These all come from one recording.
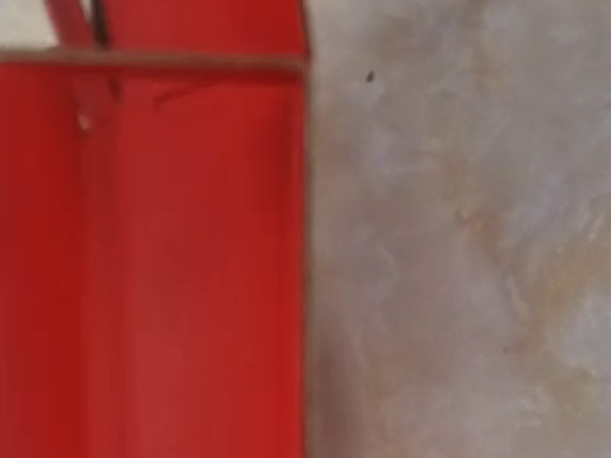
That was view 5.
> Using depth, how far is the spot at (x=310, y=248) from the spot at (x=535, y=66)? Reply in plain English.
~9.2 cm
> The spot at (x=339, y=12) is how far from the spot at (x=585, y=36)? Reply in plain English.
Around 8.3 cm, point to point.
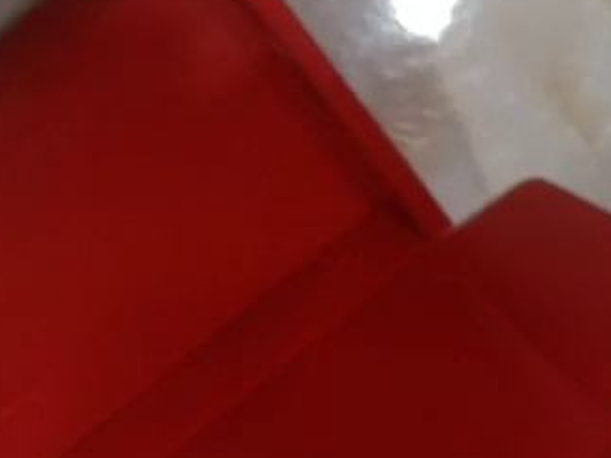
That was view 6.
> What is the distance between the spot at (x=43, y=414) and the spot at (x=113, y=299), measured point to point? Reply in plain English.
3.0 cm or so.
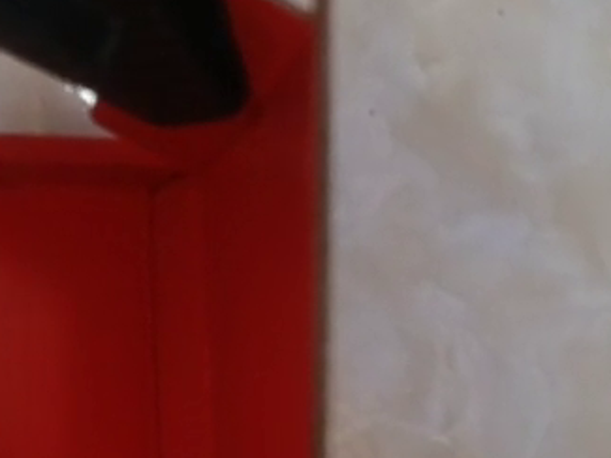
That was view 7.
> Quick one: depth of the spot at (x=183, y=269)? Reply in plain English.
Maybe 18.5 cm.
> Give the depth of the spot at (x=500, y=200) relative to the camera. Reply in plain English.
About 21.5 cm.
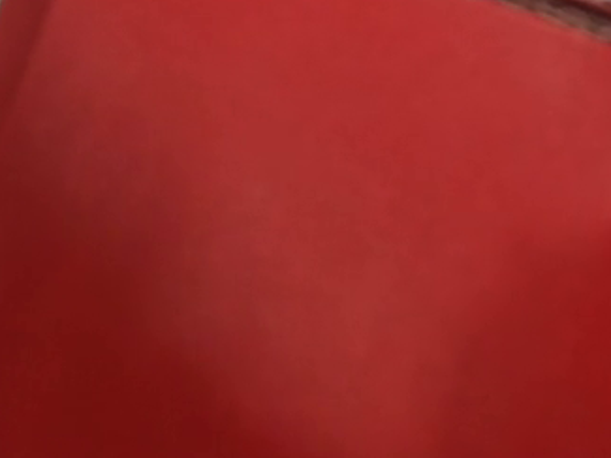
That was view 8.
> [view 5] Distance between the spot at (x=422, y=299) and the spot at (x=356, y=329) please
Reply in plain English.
The distance is about 2.2 cm.
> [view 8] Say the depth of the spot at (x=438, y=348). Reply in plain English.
It's about 7.9 cm away.
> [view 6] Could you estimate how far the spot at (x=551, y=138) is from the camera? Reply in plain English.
I'd say 19.9 cm.
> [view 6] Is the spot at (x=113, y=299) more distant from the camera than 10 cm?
yes
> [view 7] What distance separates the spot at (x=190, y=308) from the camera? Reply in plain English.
18.5 cm from the camera.
